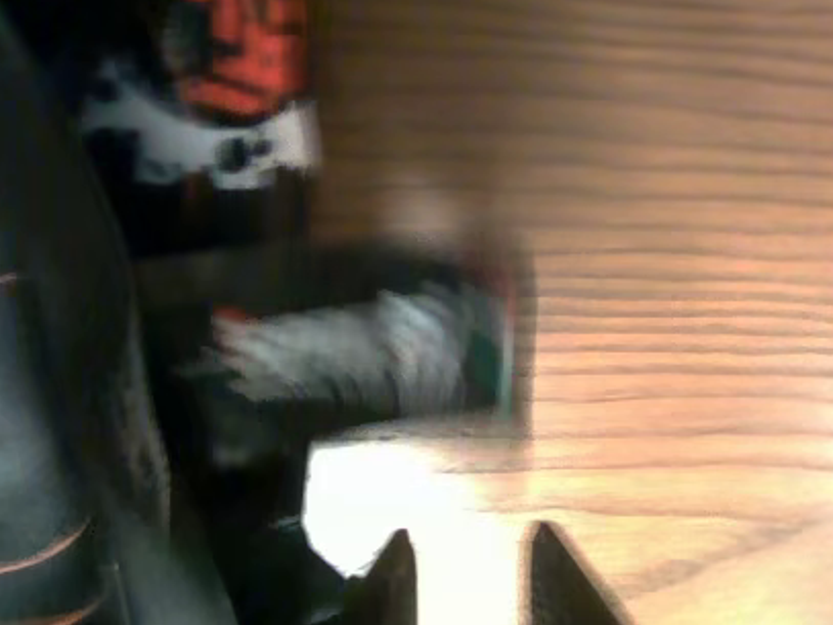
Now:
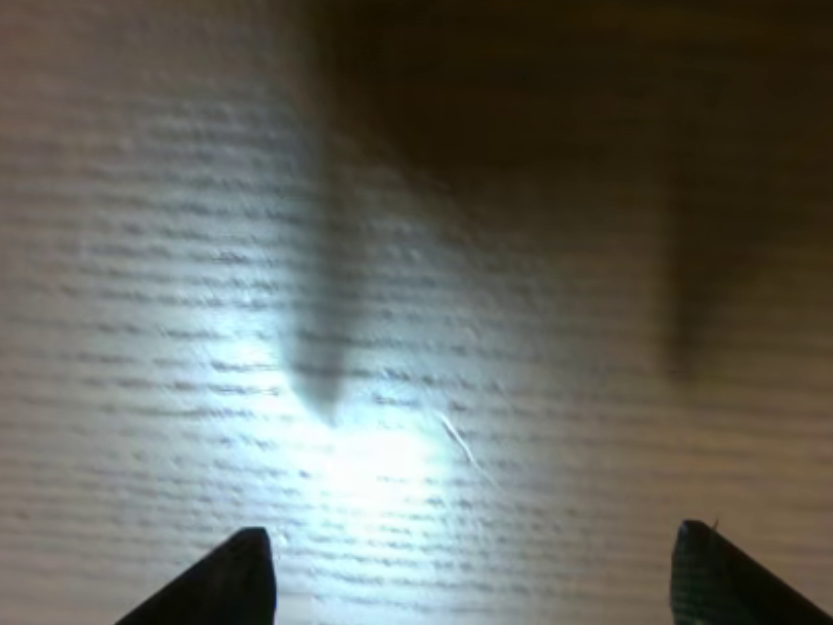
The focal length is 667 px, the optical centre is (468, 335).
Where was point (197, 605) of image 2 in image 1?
on the gripper
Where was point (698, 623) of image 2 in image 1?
on the gripper
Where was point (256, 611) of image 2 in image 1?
on the gripper
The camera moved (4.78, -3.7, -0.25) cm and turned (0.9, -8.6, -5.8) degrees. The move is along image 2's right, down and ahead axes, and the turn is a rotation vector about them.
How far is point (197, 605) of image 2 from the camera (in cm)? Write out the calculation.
Same point in image 1: it moves with the camera, so can't triangulate
Depth by eye ≈ 7.0 cm
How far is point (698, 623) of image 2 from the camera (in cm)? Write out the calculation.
Same point in image 1: it moves with the camera, so can't triangulate
Depth by eye ≈ 8.4 cm
